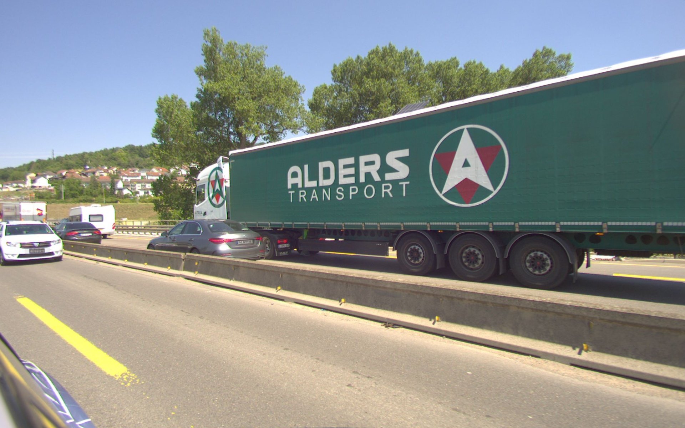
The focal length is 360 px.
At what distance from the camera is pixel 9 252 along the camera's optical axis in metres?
13.1

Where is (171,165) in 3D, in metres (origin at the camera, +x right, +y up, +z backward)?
(-21.53, 5.95, -46.13)

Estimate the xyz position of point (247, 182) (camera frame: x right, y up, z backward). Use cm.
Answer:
(-326, 109, -1299)

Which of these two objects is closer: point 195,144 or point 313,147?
point 313,147

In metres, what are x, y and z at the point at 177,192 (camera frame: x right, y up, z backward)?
(-21.80, 2.76, -48.42)

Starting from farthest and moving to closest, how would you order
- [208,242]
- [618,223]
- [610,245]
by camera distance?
1. [208,242]
2. [610,245]
3. [618,223]

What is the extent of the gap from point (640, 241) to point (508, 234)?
2.18 meters

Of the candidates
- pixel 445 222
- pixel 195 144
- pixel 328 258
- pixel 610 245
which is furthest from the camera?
pixel 195 144

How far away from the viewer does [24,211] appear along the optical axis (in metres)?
43.2

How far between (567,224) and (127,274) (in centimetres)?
1061

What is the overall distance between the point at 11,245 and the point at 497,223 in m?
17.1

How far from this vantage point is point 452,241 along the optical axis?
8.49m

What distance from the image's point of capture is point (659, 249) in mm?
6133

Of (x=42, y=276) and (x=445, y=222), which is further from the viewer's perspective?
(x=42, y=276)

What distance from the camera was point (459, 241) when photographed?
332 inches

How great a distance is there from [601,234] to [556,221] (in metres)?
0.79

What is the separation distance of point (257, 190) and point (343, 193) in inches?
161

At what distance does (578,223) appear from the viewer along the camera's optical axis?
6459mm

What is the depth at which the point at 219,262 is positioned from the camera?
750 centimetres

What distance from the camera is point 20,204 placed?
139 feet

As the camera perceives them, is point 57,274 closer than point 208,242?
No

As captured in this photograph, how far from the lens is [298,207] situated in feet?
37.0

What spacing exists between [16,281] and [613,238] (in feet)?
44.8
